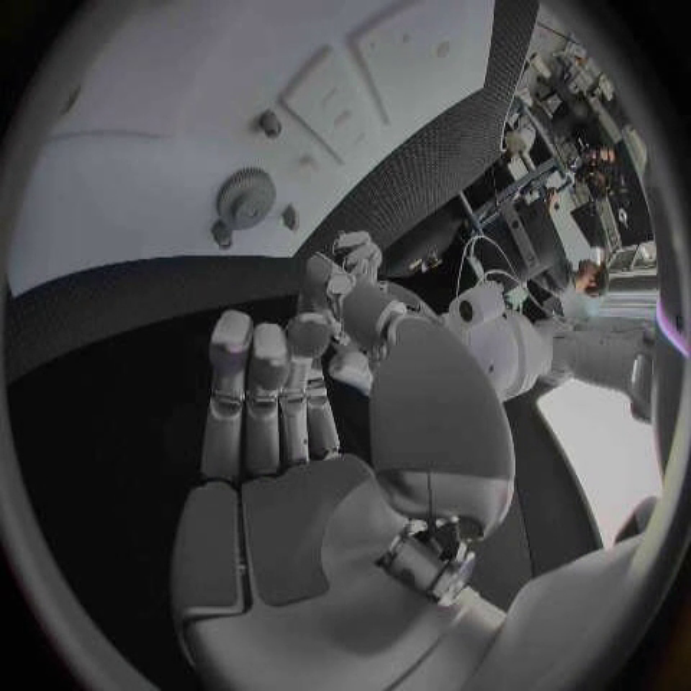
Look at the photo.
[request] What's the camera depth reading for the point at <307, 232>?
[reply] about 29.5 centimetres
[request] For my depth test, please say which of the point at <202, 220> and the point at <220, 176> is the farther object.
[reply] the point at <202, 220>
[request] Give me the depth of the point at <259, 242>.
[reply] about 24.3 centimetres
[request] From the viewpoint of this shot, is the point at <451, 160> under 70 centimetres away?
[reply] yep
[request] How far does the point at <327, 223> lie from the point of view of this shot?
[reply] about 31.0 centimetres
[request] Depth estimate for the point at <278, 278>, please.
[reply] about 39.1 centimetres
